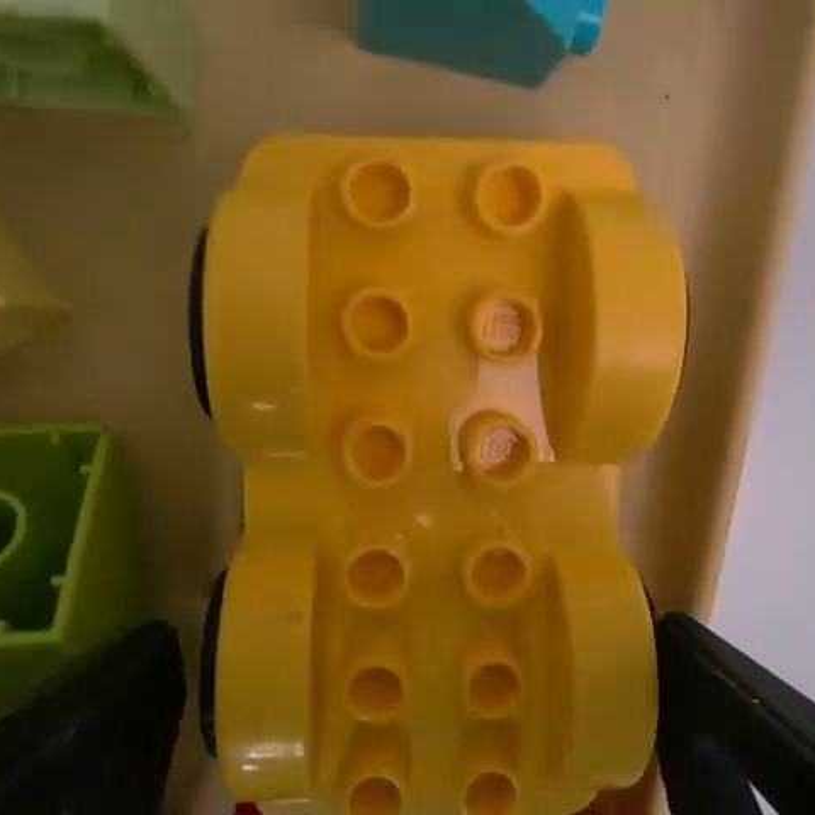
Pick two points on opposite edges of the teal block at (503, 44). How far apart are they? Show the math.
Physical size ≈ 3.5 cm
Opposite edges: (359, 44), (596, 44)
Apparent size = 596 − 359 = 237 px
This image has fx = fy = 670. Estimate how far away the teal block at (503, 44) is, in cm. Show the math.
Depth = focal length × physical size ÷ apparent size = 670 × 3.5 ÷ 237 = 9.9 cm
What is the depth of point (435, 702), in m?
0.085
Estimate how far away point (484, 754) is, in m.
0.085
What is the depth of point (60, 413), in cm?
10.5
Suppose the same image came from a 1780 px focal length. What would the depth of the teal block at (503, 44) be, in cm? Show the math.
Depth = focal length × physical size ÷ apparent size = 1780 × 3.5 ÷ 237 = 26.3 cm
